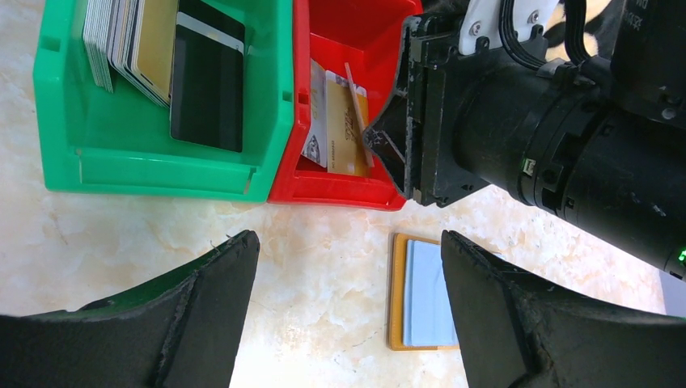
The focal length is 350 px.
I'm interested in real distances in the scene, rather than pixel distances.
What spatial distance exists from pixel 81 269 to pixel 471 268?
0.219 meters

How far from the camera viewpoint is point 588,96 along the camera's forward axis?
12.8cm

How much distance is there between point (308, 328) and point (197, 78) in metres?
0.204

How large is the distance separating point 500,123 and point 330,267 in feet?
0.615

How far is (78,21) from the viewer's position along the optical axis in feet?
0.573

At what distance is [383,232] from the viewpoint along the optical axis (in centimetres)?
32.8

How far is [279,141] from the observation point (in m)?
0.214

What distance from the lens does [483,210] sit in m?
0.412

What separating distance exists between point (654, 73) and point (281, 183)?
193mm

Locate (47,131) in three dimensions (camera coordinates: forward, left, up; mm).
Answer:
(166, 145, 30)

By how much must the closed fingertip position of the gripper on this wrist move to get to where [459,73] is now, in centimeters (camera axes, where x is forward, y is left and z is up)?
(0.5, -4.9, 7.2)

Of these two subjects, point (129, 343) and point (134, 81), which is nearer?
point (129, 343)

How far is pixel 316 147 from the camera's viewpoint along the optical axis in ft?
0.905

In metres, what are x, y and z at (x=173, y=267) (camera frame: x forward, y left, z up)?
(0.230, 0.116, -0.049)

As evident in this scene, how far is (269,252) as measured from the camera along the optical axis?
0.875 ft

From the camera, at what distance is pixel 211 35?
0.855 feet

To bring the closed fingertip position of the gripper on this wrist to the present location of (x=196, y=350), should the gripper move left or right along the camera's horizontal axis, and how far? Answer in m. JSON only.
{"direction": "left", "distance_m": 0.039}

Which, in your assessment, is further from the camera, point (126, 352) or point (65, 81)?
point (65, 81)

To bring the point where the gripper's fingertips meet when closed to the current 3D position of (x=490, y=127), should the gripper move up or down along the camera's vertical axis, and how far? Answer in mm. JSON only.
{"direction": "up", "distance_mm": 48}

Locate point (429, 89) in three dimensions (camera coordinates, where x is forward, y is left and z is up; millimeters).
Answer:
(160, -37, 48)

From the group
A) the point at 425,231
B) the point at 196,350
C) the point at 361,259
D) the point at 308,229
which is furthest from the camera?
the point at 425,231

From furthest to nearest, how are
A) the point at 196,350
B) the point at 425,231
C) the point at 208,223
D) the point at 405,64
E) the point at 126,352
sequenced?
the point at 425,231 > the point at 208,223 > the point at 405,64 > the point at 196,350 > the point at 126,352

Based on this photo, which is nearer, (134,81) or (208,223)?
(134,81)

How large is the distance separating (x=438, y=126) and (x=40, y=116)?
186 mm

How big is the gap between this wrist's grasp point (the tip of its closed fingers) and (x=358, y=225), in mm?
166

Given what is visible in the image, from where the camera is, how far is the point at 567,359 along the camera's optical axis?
6.4 cm

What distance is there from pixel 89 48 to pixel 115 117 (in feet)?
0.164
